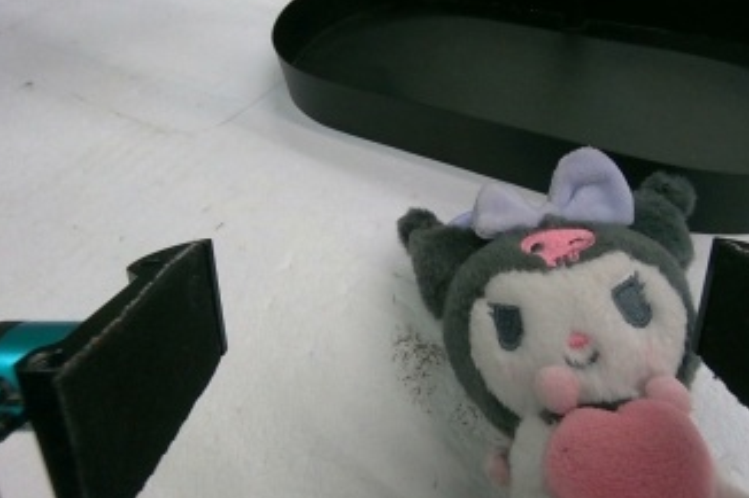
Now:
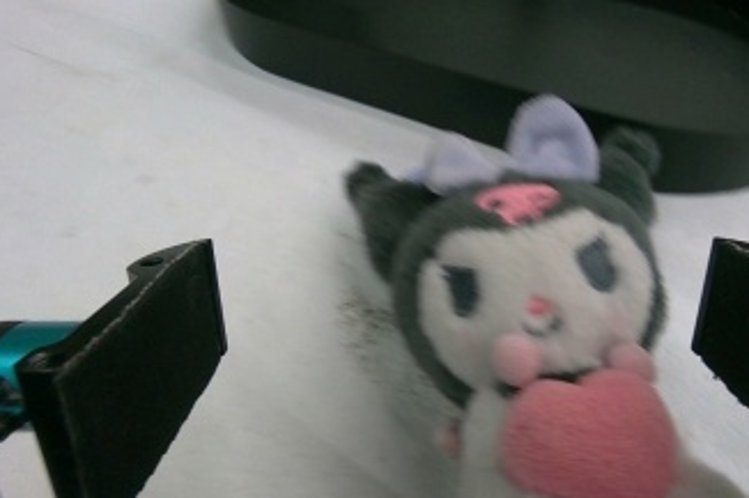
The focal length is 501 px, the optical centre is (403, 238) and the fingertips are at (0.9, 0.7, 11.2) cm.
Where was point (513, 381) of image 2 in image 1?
[555, 408]
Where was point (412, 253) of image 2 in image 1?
[461, 292]
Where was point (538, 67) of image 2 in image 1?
[577, 115]
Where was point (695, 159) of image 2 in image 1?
[734, 199]
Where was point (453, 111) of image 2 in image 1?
[499, 160]
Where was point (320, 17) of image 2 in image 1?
[371, 75]
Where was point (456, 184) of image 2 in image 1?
[500, 229]
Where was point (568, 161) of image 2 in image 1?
[605, 206]
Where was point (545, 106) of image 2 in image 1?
[582, 156]
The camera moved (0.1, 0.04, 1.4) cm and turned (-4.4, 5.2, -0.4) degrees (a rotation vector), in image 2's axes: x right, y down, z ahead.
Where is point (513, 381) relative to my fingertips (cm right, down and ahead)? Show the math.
Same point in image 1: (555, 408)
Lens distortion: small
With the camera's turn undone = (555, 408) rotated by (4.4, -5.2, 0.4) degrees = (503, 364)
Disparity in y = 364 - 381 = -17 px
Pixels from centre = 364 - 238 = 126 px
Depth = (focal length * move down - pixels from centre * move ahead) / disparity = (501 * 0.04 - 126 * 1.4) / (-17) = (20.04 - 176.4) / (-17) = -156.36 / (-17) = 9.2 cm
Right of the camera = (x - centre x) * depth / focal length = (513 - 403) * 9.2 / 501 = 2.0 cm
Down from the camera = (y - centre y) * depth / focal length = (381 - 238) * 9.2 / 501 = 2.6 cm
From the fingertips = (right, down, depth) - fingertips = (2.0, 2.6, 9.2) - (0.9, 0.7, 11.2) = (1.1, 1.9, -2.0) cm
Between the fingers? maybe
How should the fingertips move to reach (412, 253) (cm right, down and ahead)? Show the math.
Same point in image 1: (461, 292)
Lens distortion: small
With the camera's turn undone = (461, 292) rotated by (4.4, -5.2, 0.4) degrees = (415, 253)
Disparity in x = 415 - 412 = 3 px, too small to triangulate
Depth ~ 11.7 cm
Right of the camera = (x - centre x) * depth / focal length = (412 - 403) * 11.7 / 501 = 0.2 cm
Down from the camera = (y - centre y) * depth / focal length = (253 - 238) * 11.7 / 501 = 0.4 cm
From the fingertips = (right, down, depth) - fingertips = (0.2, 0.4, 11.7) - (0.9, 0.7, 11.2) = (-0.7, -0.3, 0.5) cm
Between the fingers? maybe
